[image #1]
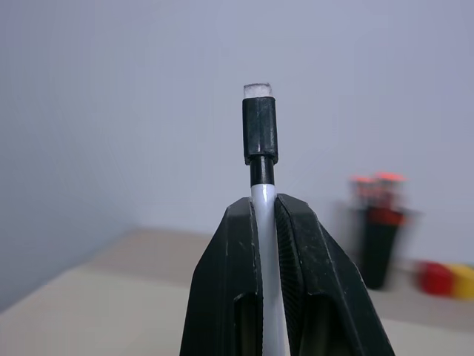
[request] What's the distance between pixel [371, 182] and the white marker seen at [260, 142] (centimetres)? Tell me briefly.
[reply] Roughly 40.8 cm.
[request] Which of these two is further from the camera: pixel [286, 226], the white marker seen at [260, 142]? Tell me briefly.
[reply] Farther: the white marker seen at [260, 142]
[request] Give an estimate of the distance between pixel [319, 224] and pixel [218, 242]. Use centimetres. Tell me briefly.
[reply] Roughly 2.6 cm.
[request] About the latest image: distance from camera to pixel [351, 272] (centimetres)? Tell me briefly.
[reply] 6.2 cm from the camera.
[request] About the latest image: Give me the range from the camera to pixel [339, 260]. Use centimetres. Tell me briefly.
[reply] It's about 6.5 cm away.
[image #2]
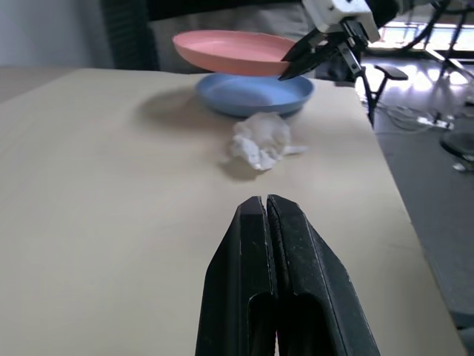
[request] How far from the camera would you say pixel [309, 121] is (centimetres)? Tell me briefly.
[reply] Roughly 40.6 cm.
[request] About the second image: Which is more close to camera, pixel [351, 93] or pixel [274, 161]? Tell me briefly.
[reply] Pixel [274, 161], it seems.
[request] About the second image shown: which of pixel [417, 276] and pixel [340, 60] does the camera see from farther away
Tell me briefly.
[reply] I'd go with pixel [340, 60].
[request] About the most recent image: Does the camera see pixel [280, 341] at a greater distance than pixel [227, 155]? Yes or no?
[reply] no
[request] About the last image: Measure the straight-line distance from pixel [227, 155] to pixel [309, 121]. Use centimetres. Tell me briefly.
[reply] 13.9 cm
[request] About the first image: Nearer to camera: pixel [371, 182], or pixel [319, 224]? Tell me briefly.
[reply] Pixel [319, 224] is the nearer one.
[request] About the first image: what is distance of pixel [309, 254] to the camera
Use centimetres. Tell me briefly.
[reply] I'd say 6.4 cm.
